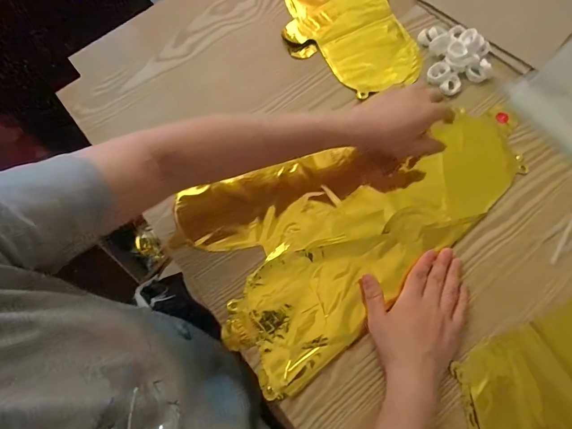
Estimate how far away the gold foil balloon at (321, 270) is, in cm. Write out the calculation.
Edge pixels: (169, 245), (510, 145)
Actual size ~ 43.3 cm
Size in the image = sqrt((510 - 169)**2 + (245 - 145)**2) = 355 px
Focal length ~ 360 px
Distance from the camera = focal length * actual size / size in the image = 360 * 43.3 / 355 = 43.9 cm
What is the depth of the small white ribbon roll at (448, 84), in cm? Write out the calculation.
Edge pixels: (442, 93), (459, 77)
Actual size ~ 3.0 cm
Size in the image = sqrt((459 - 442)**2 + (93 - 77)**2) = 23 px
Distance from the camera = focal length * actual size / size in the image = 360 * 3.0 / 23 = 47.0 cm
